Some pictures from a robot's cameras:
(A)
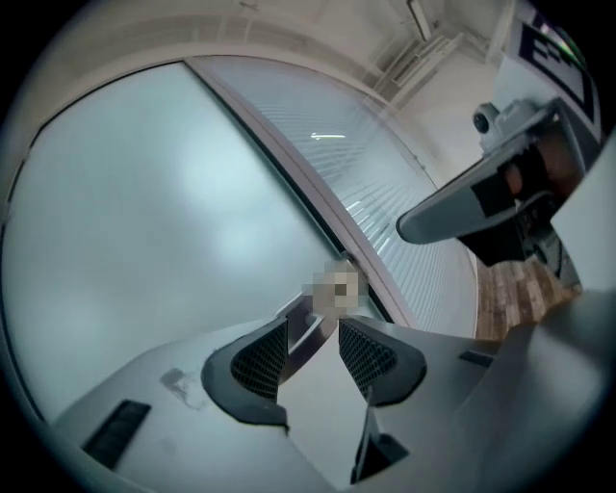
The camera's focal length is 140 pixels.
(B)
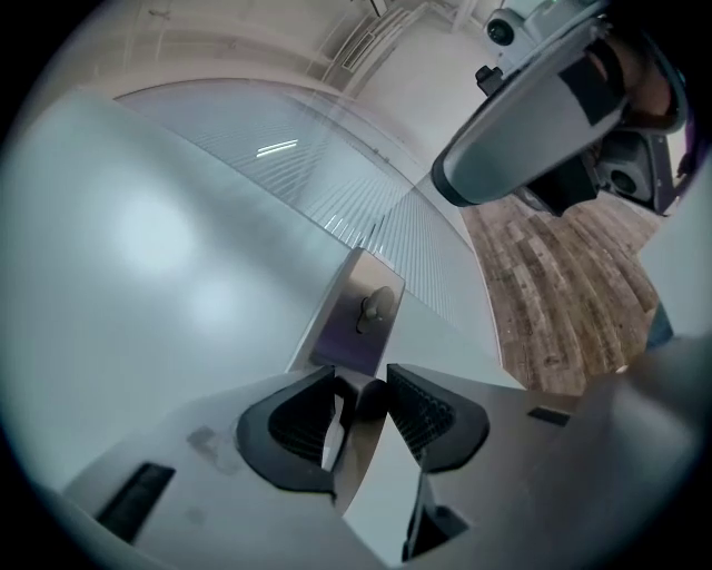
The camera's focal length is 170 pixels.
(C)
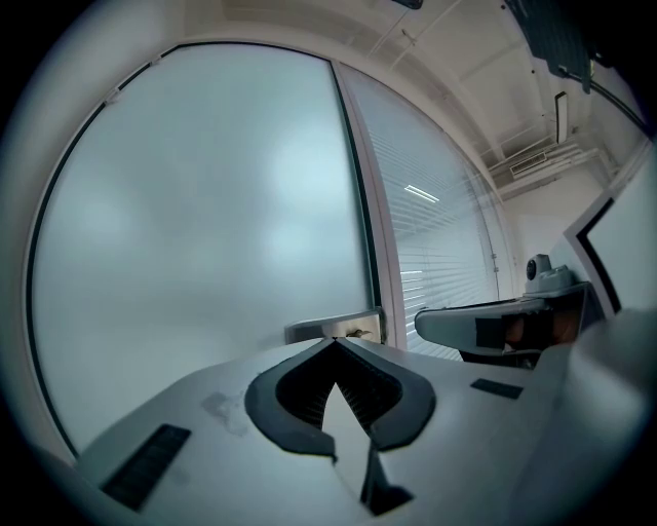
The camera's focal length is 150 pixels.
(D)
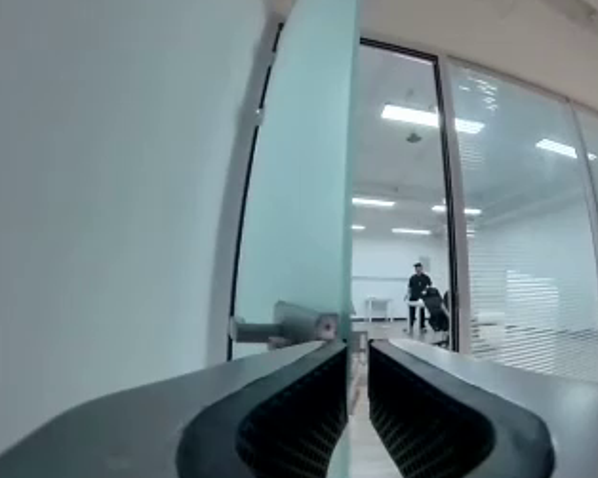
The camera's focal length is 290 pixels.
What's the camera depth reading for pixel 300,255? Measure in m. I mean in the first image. Approx. 0.235 m
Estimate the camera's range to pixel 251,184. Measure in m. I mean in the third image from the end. Approx. 0.310 m
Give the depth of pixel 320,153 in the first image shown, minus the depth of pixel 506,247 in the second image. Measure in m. -0.687 m
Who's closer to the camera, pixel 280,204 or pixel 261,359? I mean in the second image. Pixel 261,359
